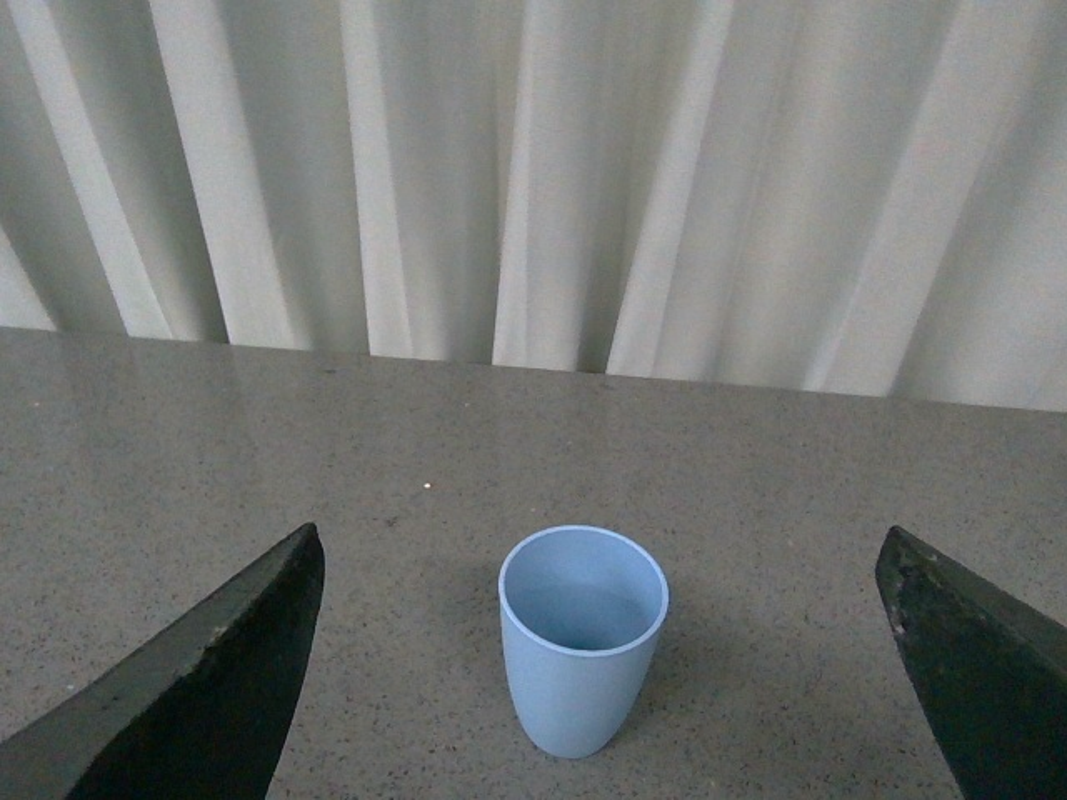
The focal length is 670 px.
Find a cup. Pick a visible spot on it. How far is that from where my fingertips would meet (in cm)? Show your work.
Where the fingertips would meet: at (591, 550), depth ≈ 10.2 cm
Cup: at (584, 592), depth ≈ 36.1 cm
Forward = object depth - fingertip depth = 36.1 - 10.2 = 25.9 cm
Right of the fingertips ≈ 1.9 cm
Down from the fingertips ≈ 7.8 cm
Total distance = √(forward² + right² + down²) = √(25.9² + 1.9² + 7.8²) = 27.1 cm
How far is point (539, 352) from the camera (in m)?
0.68
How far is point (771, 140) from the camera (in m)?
0.55
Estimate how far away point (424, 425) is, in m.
0.60
